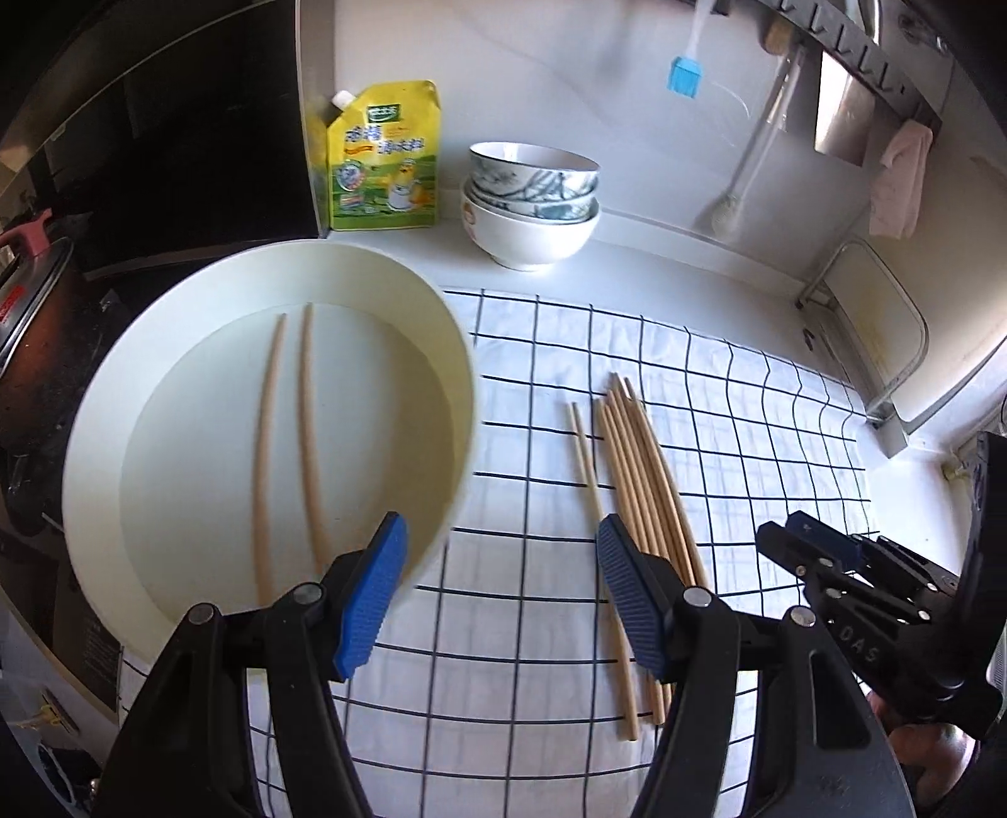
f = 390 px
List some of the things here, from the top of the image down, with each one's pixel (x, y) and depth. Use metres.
1. yellow pouch: [382, 148], 0.324 m
2. patterned ceramic bowl: [508, 170], 0.254 m
3. patterned ceramic bowl: [578, 209], 0.293 m
4. white bowl: [513, 241], 0.312 m
5. white bowl: [269, 373], 0.239 m
6. wooden chopstick: [585, 459], 0.263 m
7. wooden chopstick: [310, 470], 0.208 m
8. wooden chopstick: [629, 499], 0.248 m
9. wooden chopstick: [673, 504], 0.246 m
10. wooden chopstick: [261, 555], 0.178 m
11. white checkered cloth: [490, 691], 0.179 m

